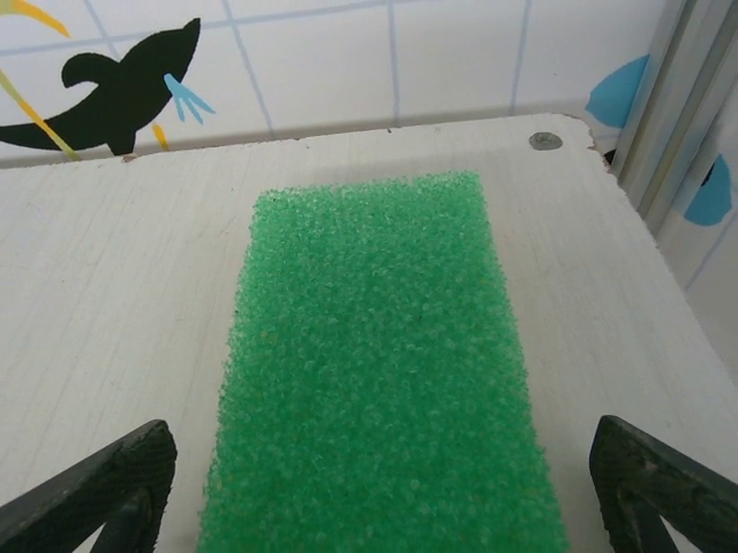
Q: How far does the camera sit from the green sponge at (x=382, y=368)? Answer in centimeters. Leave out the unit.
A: 9.8
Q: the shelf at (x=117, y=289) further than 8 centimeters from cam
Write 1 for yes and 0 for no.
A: 1
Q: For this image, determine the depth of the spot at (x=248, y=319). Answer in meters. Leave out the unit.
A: 0.112
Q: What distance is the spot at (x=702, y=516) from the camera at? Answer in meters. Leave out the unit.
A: 0.063
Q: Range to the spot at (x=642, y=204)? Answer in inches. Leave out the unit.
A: 11.5
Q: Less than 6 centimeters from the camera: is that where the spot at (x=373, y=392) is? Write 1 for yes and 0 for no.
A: 0
